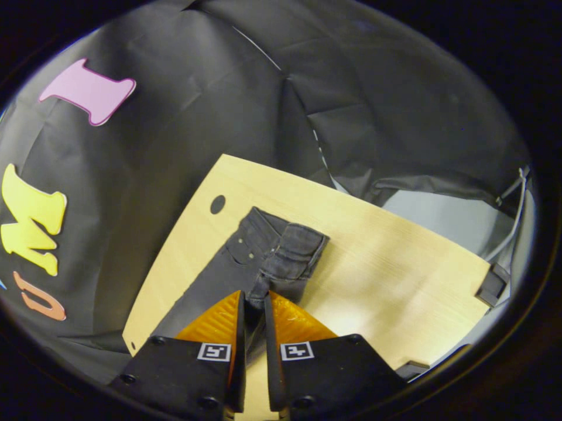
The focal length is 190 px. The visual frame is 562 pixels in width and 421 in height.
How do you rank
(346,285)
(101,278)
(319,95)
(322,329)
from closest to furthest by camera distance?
(322,329) < (346,285) < (101,278) < (319,95)

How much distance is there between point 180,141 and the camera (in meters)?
0.471

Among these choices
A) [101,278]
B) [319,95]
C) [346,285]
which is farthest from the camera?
[319,95]

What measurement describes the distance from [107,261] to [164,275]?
0.208 metres

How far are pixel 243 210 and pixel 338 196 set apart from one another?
0.691 ft

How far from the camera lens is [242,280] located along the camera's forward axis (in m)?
0.303

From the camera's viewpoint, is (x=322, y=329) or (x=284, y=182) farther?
(x=284, y=182)

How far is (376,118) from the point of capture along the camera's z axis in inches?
25.00

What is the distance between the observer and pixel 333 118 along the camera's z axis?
0.726 metres

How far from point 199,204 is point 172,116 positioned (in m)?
0.318

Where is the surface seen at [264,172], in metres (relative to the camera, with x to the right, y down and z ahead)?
(-0.037, -0.102, 0.430)

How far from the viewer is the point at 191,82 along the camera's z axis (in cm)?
39.0

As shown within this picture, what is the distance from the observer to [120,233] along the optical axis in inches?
15.62

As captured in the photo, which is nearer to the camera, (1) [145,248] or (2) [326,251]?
(2) [326,251]

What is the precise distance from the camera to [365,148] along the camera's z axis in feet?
2.700

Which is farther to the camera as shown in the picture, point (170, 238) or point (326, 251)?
point (170, 238)

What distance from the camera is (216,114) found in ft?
1.663

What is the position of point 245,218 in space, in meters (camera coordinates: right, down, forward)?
(-0.071, 0.018, 0.373)

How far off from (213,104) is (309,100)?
0.400 meters

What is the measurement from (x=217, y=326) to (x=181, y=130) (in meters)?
0.576

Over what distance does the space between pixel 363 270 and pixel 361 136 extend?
775mm

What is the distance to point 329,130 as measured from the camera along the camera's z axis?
2.587ft

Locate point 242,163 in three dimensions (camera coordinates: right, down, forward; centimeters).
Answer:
(-10.4, -14.9, 49.9)
